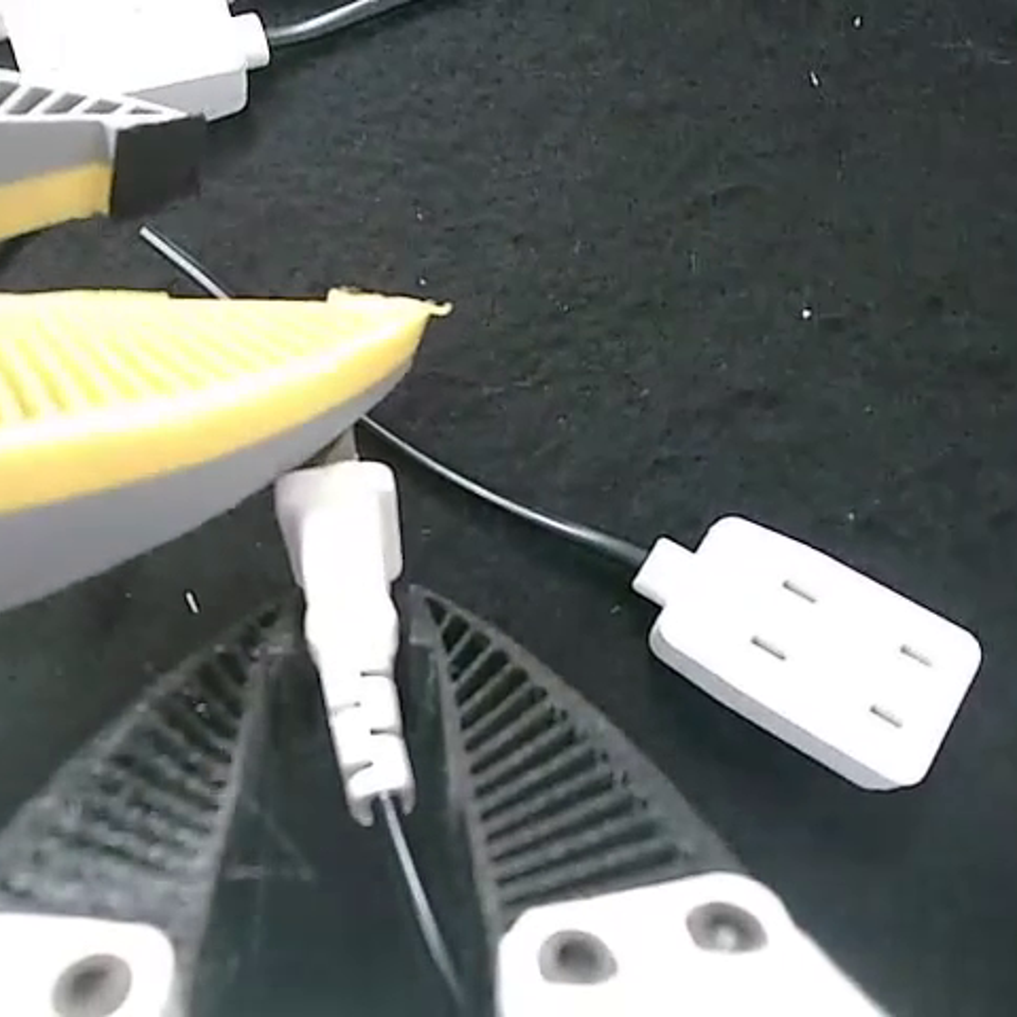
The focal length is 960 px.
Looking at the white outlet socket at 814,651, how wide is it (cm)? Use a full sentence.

The estimated width of the white outlet socket at 814,651 is 3.1 cm.

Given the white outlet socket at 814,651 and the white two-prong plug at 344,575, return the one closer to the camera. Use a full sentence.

Of the two, the white outlet socket at 814,651 and the white two-prong plug at 344,575, the one nearest the camera is the white two-prong plug.

